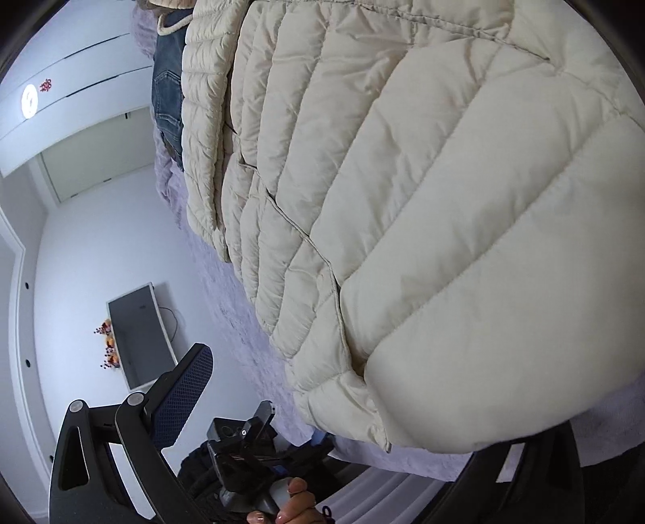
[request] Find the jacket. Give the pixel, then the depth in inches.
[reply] (444, 202), 3 inches
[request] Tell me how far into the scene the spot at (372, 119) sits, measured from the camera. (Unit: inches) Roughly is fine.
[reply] The camera sees the spot at (372, 119) at a depth of 3 inches.
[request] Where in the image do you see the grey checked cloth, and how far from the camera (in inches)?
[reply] There isn't a grey checked cloth in this view.
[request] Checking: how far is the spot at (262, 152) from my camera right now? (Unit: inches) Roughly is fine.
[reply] From the lens, the spot at (262, 152) is about 6 inches away.
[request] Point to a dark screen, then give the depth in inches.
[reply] (137, 331), 51 inches
